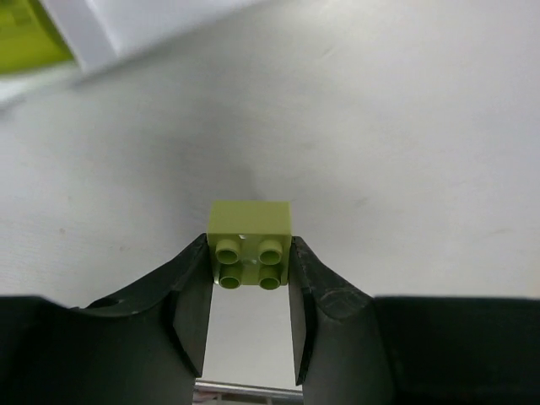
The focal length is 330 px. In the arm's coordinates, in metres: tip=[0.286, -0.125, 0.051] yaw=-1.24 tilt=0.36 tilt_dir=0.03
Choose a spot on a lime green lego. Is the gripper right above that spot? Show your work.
Lime green lego: pixel (250, 235)
Going straight down, the gripper lands at: (251, 242)
Gap right in the picture ~ -0.001 m
Gap up in the picture ~ 0.012 m
Picture right, in the arm's axes = (cos(yaw), sin(yaw)) = (cos(-1.24), sin(-1.24)) = (0.325, -0.946)
Picture up, in the arm's axes = (-sin(yaw), cos(yaw)) = (0.946, 0.325)
Move = gap right * picture right + gap up * picture up = -0.001 * (0.325, -0.946) + 0.012 * (0.946, 0.325) = (0.011, 0.005) m
Target = tip + move = (0.286, -0.125) + (0.011, 0.005) = (0.297, -0.120) m
Length of the move = sqrt(0.011**2 + 0.005**2) = 0.012 m
Lined up (within 0.02 m)? 0.012 < 0.02, so yes
